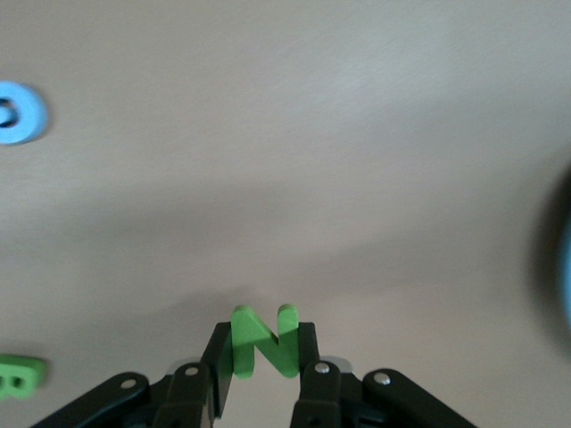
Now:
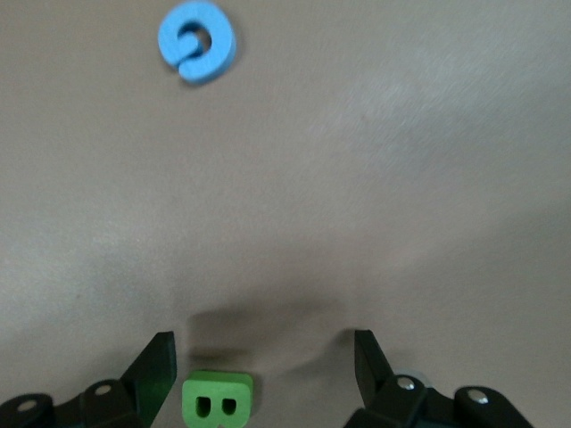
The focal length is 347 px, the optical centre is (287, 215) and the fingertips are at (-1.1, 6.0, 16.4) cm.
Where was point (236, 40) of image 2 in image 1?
[47, 115]
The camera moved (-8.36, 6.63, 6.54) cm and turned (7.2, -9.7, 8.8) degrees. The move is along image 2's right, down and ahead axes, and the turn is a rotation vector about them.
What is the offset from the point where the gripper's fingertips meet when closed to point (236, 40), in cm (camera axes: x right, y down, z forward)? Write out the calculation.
Match in image 1: (47, 115)
Lens distortion: small
Without the rotation = (47, 115) rotated by (-7.2, 9.7, -8.8) degrees = (121, 197)
Shift in y = 197 - 40 = 157 px
Pixels from centre = 197 - 215 = -18 px
Depth = (focal length * move down - pixels from centre * move ahead) / shift = (347 * 6.63 - (-18) * 6.54) / 157 = (2300.61 - (-117.72)) / 157 = 2418.33 / 157 = 15.4 cm
Right of the camera = (x - centre x) * depth / focal length = (236 - 287) * 15.4 / 347 = -2.3 cm
Down from the camera = (y - centre y) * depth / focal length = (40 - 215) * 15.4 / 347 = -7.8 cm
Offset = (right, down, depth) - fingertips = (-2.3, -7.8, 15.4) - (-1.1, 6.0, 16.4) = (-1.2, -13.8, -1.0) cm
If I closed now, would that point be between the fingertips? no
